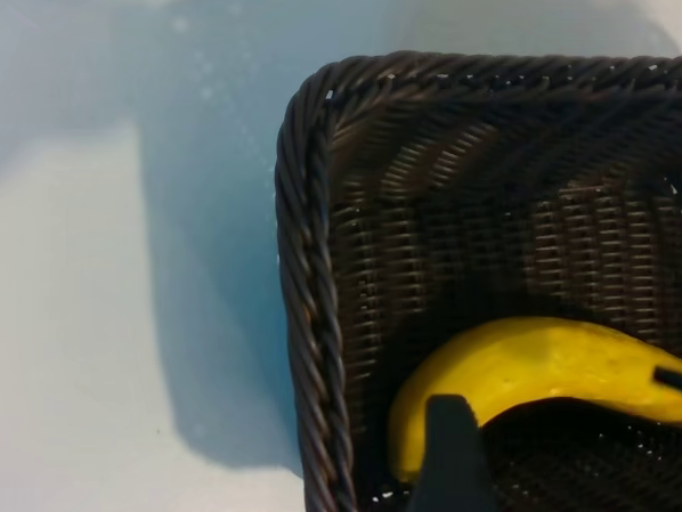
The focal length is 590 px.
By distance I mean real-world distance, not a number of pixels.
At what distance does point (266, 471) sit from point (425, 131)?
128mm

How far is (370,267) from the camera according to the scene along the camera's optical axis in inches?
8.26

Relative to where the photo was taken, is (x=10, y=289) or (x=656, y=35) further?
(x=656, y=35)

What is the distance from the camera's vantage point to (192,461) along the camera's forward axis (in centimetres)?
20.0

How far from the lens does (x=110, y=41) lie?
0.18m

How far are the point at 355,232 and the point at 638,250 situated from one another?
12.0cm

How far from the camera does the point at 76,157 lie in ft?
0.59

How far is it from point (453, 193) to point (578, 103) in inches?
2.14

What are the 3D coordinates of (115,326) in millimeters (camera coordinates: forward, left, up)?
(189, 71, -22)

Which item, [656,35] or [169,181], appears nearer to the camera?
[169,181]

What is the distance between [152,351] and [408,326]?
0.288 ft

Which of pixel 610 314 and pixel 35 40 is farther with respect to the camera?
pixel 610 314

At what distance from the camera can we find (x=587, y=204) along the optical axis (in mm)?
233

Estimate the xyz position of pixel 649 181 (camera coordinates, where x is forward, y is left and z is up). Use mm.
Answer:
(241, -125, 30)

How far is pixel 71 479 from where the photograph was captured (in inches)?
7.33

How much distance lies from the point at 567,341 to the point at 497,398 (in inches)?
1.24

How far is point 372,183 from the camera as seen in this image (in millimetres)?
202

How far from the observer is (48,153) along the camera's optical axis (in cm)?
17.8

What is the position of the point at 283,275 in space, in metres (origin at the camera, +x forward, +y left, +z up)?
(0.147, 0.014, -0.005)

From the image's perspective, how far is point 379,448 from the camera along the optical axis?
21.3 centimetres

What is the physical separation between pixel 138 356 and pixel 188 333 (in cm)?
1.7
